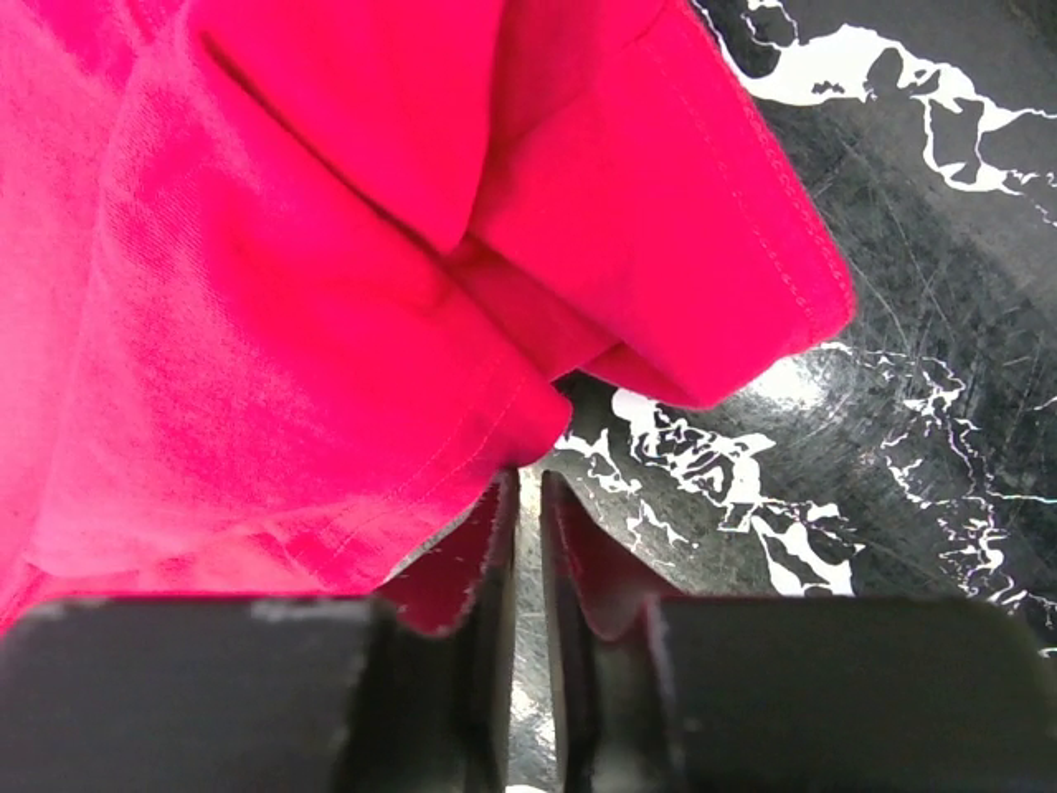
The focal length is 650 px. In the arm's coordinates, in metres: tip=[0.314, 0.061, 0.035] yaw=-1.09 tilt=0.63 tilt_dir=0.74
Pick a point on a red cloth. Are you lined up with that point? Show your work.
Red cloth: at (317, 238)
Going straight down, the gripper lands at: (547, 449)
Error right in the image ≈ -0.032 m
Error up in the image ≈ 0.056 m
Image right, in the arm's axes = (cos(yaw), sin(yaw)) = (cos(-1.09), sin(-1.09)) = (0.462, -0.887)
Image up, in the arm's axes = (-sin(yaw), cos(yaw)) = (0.887, 0.462)
Move = error right × image right + error up × image up = -0.032 × (0.462, -0.887) + 0.056 × (0.887, 0.462) = (0.035, 0.054) m
Goal = tip + move = (0.314, 0.061) + (0.035, 0.054) = (0.349, 0.115) m
Distance to move = √(0.035² + 0.054²) = 0.064 m
Lined up (within 0.02 m)? 0.064 ≥ 0.02, so no
